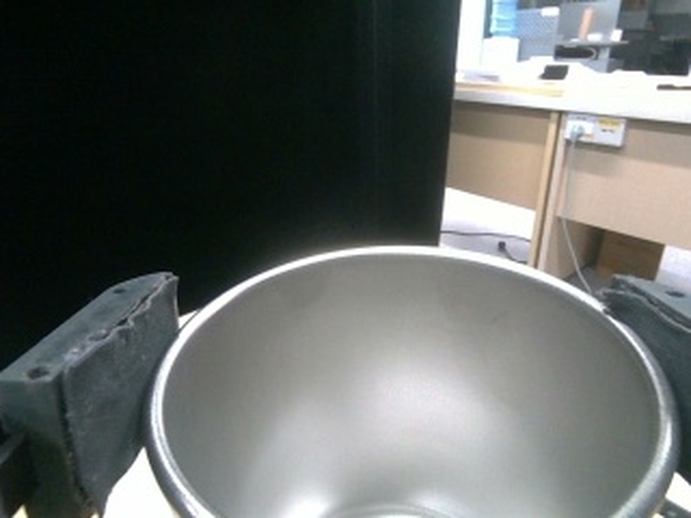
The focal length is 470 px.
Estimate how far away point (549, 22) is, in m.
4.70
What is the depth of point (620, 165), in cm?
140.8
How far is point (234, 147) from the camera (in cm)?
115.0
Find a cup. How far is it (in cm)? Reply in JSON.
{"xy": [415, 378], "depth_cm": 12.9}
